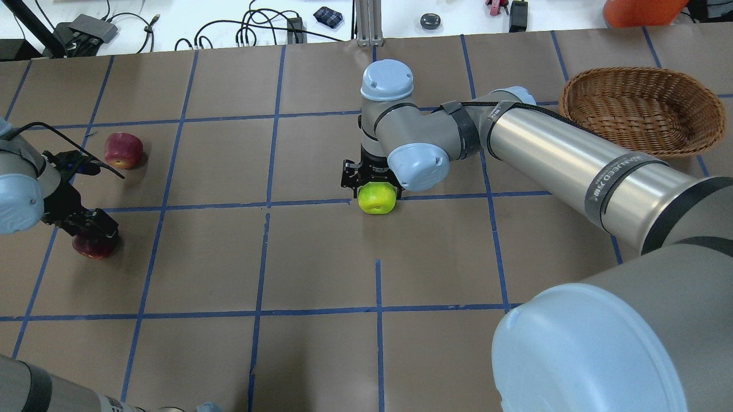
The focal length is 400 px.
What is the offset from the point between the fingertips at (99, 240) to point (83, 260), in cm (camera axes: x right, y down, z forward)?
-4.6, 4.6, 1.9
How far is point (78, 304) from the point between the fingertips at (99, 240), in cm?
13.6
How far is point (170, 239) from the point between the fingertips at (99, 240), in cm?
14.0
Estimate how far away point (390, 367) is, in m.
0.739
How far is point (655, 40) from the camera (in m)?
1.027
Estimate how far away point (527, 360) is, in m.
0.232
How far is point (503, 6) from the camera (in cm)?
120.7
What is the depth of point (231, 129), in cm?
98.6
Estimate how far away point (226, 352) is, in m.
0.769
